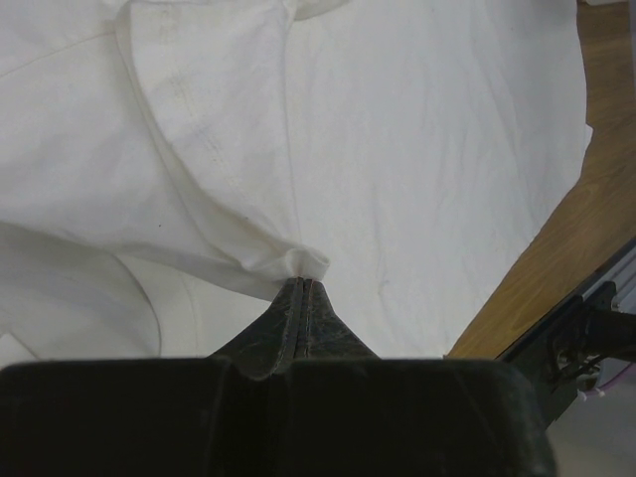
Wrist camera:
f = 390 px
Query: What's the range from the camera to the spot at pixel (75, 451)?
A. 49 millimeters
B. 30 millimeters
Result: B.
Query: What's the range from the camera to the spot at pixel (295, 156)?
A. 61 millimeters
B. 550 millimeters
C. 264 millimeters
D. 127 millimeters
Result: C.
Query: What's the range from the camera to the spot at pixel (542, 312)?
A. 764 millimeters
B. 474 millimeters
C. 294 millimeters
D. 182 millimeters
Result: B.
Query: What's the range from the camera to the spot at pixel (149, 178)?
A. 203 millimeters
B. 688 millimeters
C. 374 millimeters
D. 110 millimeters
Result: A.
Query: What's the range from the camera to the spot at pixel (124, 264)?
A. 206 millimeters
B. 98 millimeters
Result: A.
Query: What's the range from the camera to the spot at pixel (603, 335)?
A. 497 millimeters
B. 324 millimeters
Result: A.
